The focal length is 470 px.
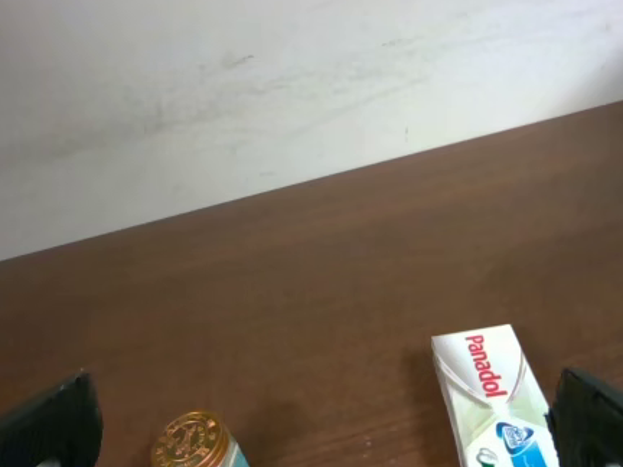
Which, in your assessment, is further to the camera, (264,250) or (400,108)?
(400,108)

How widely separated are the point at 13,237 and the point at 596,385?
0.746 meters

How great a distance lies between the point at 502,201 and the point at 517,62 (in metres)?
0.222

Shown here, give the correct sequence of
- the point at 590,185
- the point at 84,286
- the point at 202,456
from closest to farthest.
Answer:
the point at 202,456 → the point at 590,185 → the point at 84,286

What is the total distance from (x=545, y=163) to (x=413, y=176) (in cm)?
15.0

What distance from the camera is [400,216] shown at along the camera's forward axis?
49.5 cm

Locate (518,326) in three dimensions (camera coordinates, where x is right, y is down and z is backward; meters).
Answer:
(0.146, 0.065, -0.323)

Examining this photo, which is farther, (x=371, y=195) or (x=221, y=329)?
(x=371, y=195)

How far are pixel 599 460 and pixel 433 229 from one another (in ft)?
1.268

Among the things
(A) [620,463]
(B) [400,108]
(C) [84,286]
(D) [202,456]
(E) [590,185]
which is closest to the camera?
(A) [620,463]

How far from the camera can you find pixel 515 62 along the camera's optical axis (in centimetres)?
57.7

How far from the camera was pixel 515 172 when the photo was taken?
0.516 m

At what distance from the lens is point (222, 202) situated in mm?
653

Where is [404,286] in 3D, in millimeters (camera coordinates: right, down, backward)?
(79, 45, -395)

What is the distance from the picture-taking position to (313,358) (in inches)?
13.74

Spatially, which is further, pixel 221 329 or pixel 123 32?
pixel 123 32

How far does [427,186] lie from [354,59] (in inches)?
7.12

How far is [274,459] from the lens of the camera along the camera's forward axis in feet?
0.933

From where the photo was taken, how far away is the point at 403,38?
1.834 feet

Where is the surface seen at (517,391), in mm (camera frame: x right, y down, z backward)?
(110, 85, -246)

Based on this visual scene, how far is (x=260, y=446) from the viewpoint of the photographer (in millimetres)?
295

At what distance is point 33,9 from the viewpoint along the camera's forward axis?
0.531 meters

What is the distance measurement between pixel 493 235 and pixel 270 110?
32.0 cm
